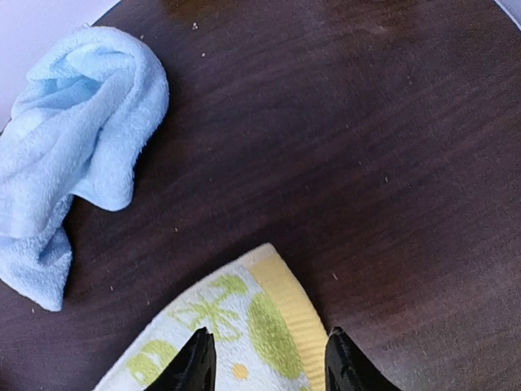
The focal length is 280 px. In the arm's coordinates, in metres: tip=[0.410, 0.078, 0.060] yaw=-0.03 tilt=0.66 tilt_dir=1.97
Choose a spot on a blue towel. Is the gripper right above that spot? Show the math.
Blue towel: pixel (93, 103)
Spot straight below the gripper: (293, 314)
Error right in the picture ≈ -0.100 m
Error up in the picture ≈ 0.113 m
Picture right, in the arm's axes = (cos(yaw), sin(yaw)) = (cos(-0.03), sin(-0.03)) = (1.000, -0.030)
Picture up, in the arm's axes = (-sin(yaw), cos(yaw)) = (0.030, 1.000)
Move = error right × picture right + error up × picture up = -0.100 × (1.000, -0.030) + 0.113 × (0.030, 1.000) = (-0.097, 0.116) m
New position = tip + move = (0.410, 0.078) + (-0.097, 0.116) = (0.313, 0.194) m
Distance to move = √((-0.097)² + 0.116²) = 0.151 m
Lined up (within 0.02 m)? 0.151 ≥ 0.02, so no
